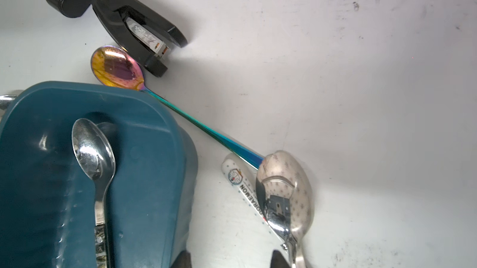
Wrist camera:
Looking at a transparency of this image from the side where it reads correctly, is the rainbow spoon near [117, 67] to the left or right?
Left.
If the wrist camera were aimed at the patterned-handle spoon near [96, 162], which way should it pan to aim at the white handle marked DORAEMON near [243, 187], right or left?
Right.
From the camera's point of view, which way should the gripper move to reach the patterned-handle spoon near [96, 162], left or right?
Left.
Suppose the gripper grabbed at its current spot and missed the rainbow spoon near [117, 67]; from the camera's view, was the rainbow spoon near [117, 67] to the right or left of the miss?
Left.
